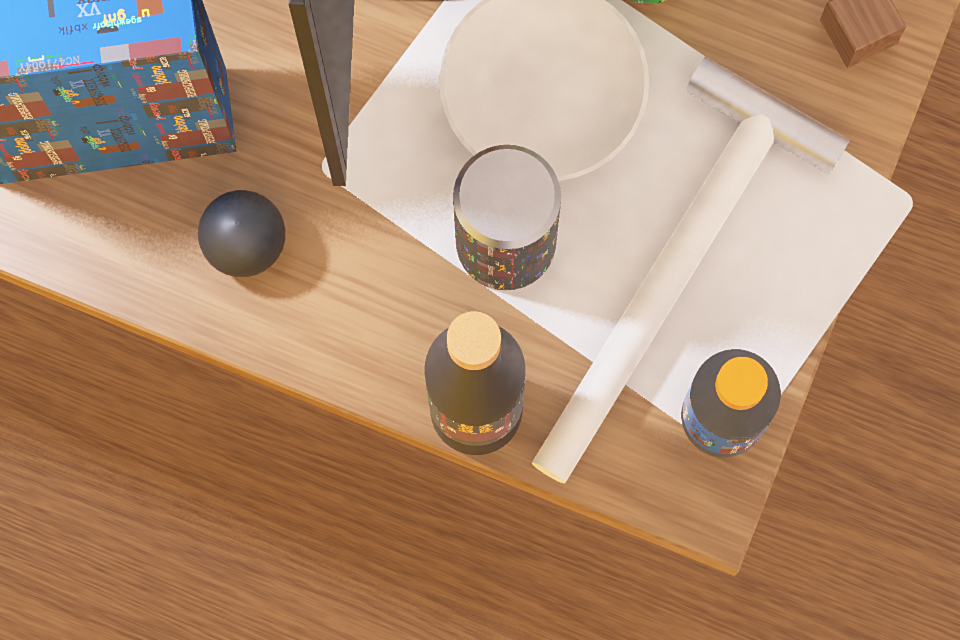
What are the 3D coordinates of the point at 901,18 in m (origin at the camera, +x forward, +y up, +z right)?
(1.557, 0.198, 0.276)

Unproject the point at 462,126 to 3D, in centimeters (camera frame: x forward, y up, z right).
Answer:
(155.7, 12.7, -1.1)

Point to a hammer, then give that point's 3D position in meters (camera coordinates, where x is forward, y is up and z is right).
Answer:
(687, 246), at (1.537, 0.048, 0.134)

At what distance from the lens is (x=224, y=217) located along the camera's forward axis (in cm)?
151.3

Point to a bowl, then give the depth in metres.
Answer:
[546,80], 1.583 metres

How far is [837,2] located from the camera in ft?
5.12

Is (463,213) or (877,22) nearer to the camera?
(463,213)

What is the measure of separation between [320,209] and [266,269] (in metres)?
0.06

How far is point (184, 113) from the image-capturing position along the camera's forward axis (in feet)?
4.87

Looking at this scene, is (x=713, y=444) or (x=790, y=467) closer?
(x=713, y=444)

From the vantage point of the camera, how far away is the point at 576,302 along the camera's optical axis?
61.26 inches

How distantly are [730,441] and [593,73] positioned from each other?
10.90 inches

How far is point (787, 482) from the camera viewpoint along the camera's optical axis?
2.14m

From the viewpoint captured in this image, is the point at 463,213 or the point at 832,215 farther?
the point at 832,215

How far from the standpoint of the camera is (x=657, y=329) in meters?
1.53

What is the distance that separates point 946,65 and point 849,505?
42.7cm

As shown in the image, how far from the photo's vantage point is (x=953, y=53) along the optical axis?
2.23 metres

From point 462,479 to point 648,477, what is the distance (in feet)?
2.05

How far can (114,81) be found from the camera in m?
1.41
